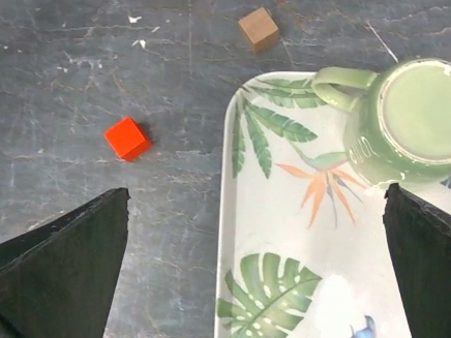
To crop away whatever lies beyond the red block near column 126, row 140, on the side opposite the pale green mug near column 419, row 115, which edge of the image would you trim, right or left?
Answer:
left
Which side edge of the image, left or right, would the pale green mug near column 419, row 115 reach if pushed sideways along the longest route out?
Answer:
left
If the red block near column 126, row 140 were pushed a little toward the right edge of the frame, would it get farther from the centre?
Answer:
no
